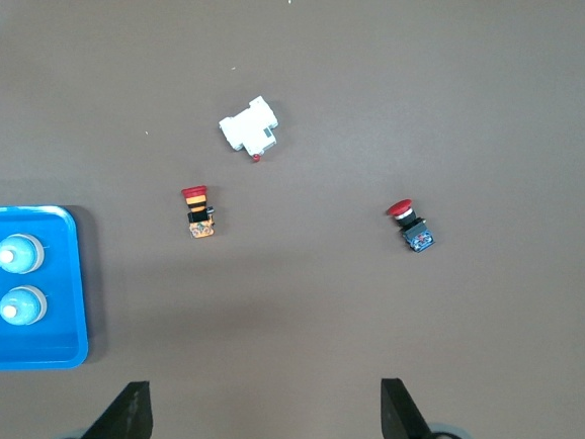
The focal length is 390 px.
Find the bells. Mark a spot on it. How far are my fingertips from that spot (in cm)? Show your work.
Where the fingertips would meet: pixel (265, 386), depth ~ 16.4 cm
Bells: pixel (19, 254), depth ~ 60.0 cm
Ahead = object depth - fingertip depth = 60.0 - 16.4 = 43.6 cm
Right of the fingertips ~ -41.0 cm
Down from the fingertips ~ -4.4 cm
Straight-line distance = sqrt(ahead**2 + right**2 + down**2) = sqrt(43.6**2 + (-41.0)**2 + (-4.4)**2) = 60.0 cm
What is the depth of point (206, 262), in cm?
63.4
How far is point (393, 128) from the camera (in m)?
0.602
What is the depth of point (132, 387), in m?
0.141
